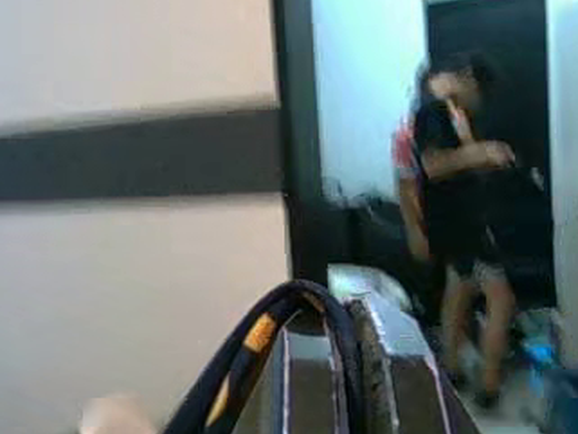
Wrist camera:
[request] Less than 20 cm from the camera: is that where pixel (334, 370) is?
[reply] Yes
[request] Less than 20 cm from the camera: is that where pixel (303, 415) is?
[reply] Yes
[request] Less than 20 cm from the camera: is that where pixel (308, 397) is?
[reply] Yes
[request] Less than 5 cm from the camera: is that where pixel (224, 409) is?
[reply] No
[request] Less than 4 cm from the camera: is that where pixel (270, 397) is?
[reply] No
